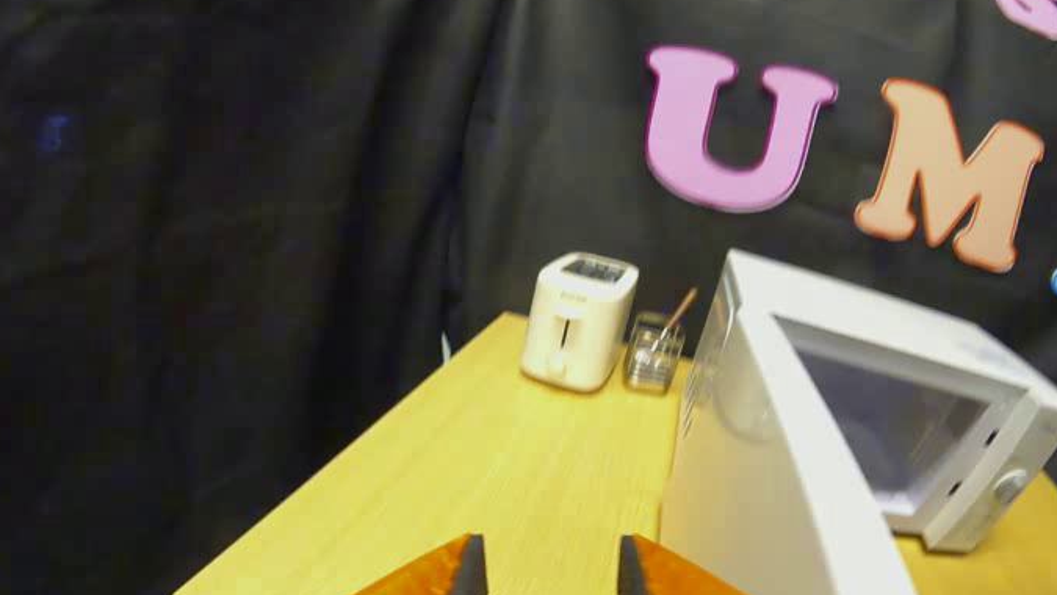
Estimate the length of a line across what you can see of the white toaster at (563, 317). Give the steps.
Actual size ≈ 12.8 cm
Edge pixels: (530, 308), (622, 333)
Size in pixels = √((622 − 530)² + (333 − 308)²) = 95 px
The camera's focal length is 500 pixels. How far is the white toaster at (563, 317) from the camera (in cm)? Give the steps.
Distance from the camera = focal length × actual size / size in pixels = 500 × 12.8 / 95 = 67.4 cm
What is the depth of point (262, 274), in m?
0.513
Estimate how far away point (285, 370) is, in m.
0.589
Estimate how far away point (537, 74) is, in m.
0.790
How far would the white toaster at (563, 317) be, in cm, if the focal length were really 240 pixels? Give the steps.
Distance from the camera = focal length × actual size / size in pixels = 240 × 12.8 / 95 = 32.3 cm
